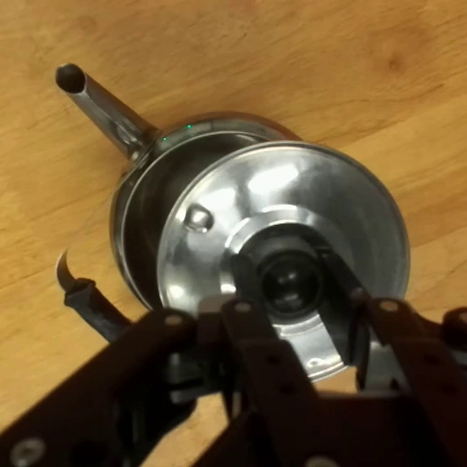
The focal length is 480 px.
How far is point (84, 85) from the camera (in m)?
0.198
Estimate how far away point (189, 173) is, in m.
0.191
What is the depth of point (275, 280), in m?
0.166
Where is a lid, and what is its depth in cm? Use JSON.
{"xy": [286, 182], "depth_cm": 17.3}
